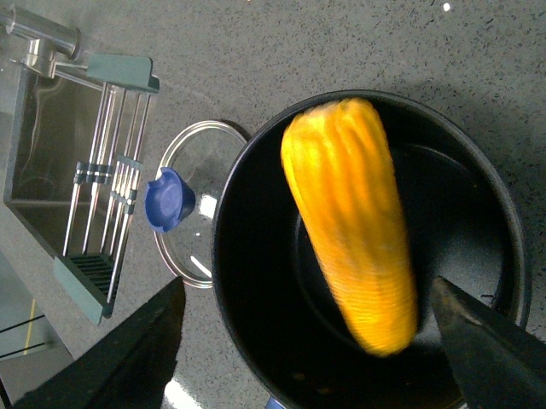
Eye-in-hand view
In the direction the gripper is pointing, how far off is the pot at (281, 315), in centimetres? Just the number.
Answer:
9.0
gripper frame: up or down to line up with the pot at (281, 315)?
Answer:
down
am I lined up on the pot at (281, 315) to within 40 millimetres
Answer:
no
